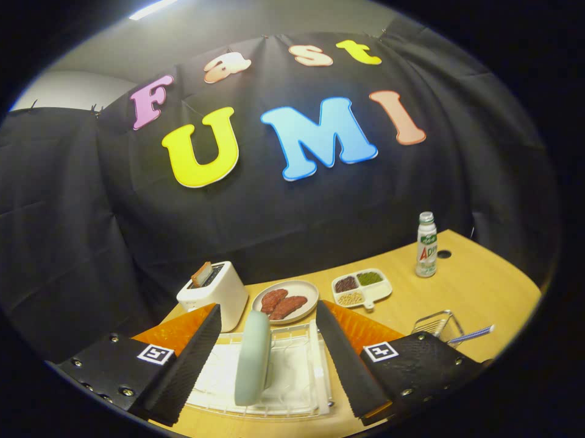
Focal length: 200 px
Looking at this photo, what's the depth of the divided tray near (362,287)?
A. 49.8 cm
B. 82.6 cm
A.
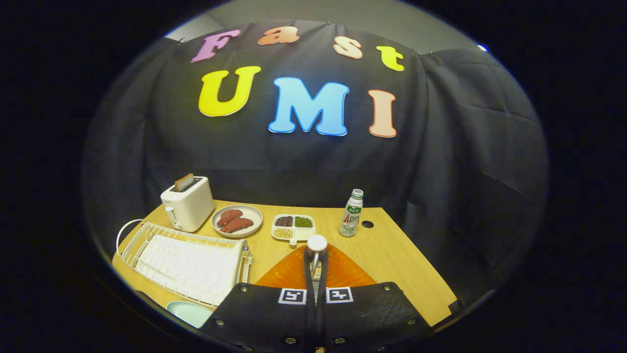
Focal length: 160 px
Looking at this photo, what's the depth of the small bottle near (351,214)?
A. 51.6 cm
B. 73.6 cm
A.
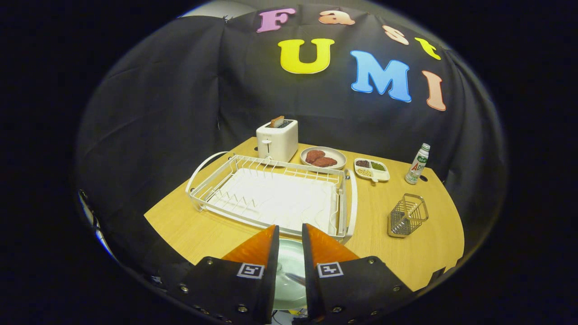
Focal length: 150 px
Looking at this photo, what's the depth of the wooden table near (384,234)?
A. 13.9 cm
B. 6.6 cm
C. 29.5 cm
C.
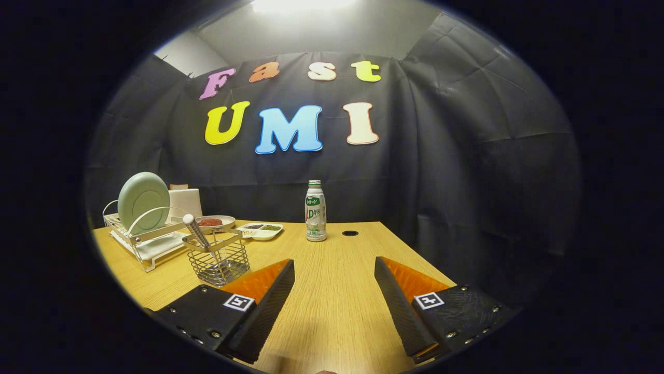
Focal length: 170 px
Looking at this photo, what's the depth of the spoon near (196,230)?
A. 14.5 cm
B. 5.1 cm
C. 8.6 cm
A.
